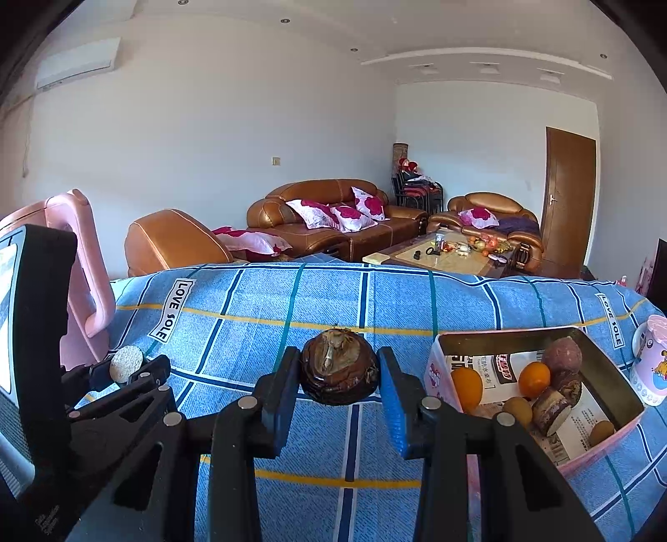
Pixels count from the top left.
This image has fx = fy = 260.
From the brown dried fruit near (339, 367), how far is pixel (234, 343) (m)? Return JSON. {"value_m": 0.186}
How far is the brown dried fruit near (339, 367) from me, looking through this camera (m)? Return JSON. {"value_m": 0.102}
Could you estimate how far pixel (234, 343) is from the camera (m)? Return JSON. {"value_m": 0.251}
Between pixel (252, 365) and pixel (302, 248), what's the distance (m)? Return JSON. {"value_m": 1.627}
